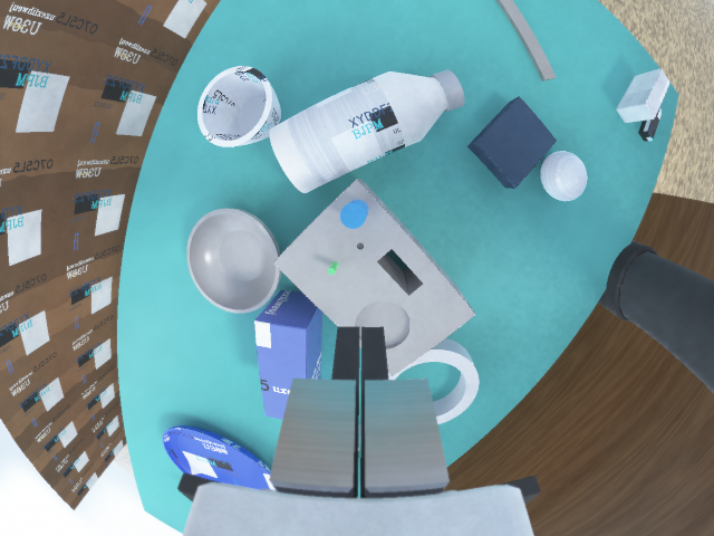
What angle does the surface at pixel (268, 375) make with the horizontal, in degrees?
0 deg
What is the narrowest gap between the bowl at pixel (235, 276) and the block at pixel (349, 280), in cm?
0.6cm
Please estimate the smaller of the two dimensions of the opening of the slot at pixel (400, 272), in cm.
1.3cm
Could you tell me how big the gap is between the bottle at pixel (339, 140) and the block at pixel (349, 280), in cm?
0.8cm
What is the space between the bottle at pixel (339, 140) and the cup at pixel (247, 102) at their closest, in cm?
0.3cm
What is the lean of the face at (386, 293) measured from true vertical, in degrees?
90 deg
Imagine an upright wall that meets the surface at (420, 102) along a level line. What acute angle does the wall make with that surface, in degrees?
57 deg
